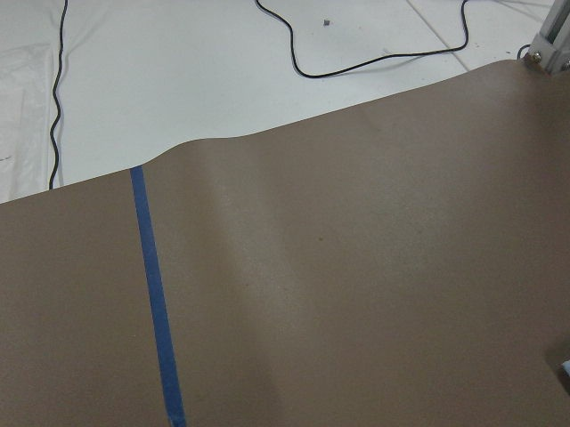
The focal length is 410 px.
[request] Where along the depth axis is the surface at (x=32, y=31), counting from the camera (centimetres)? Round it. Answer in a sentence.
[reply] Seen from the camera, the surface at (x=32, y=31) lies at a depth of 63 centimetres.
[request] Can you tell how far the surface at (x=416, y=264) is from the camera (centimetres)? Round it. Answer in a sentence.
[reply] The range from the camera to the surface at (x=416, y=264) is 28 centimetres.
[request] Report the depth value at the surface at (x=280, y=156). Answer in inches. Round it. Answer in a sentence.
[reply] The surface at (x=280, y=156) lies at roughly 13 inches from the camera.
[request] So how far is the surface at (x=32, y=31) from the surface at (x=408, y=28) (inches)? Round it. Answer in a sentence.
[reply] The straight-line distance between the surface at (x=32, y=31) and the surface at (x=408, y=28) is 22 inches.
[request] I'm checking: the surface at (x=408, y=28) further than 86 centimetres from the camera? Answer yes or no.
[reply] no
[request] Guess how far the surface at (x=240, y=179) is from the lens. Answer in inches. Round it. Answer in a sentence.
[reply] The distance from the camera to the surface at (x=240, y=179) is 13 inches.
